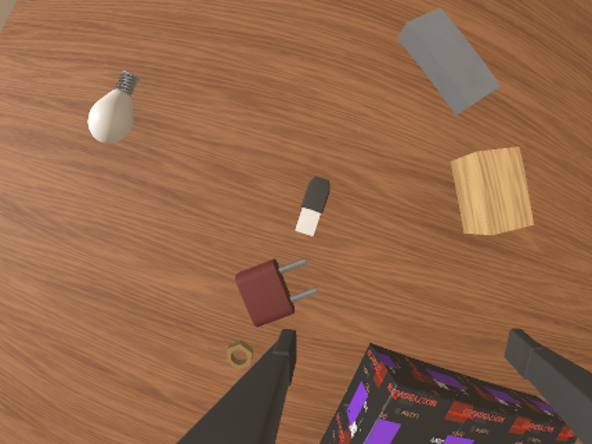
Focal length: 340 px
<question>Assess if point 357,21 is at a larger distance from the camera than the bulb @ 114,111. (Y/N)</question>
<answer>Y.</answer>
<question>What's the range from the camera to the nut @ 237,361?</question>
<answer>21.2 centimetres.</answer>
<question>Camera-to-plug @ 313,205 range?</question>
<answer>20.5 centimetres.</answer>
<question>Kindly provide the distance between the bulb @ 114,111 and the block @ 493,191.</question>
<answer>23.6 centimetres.</answer>
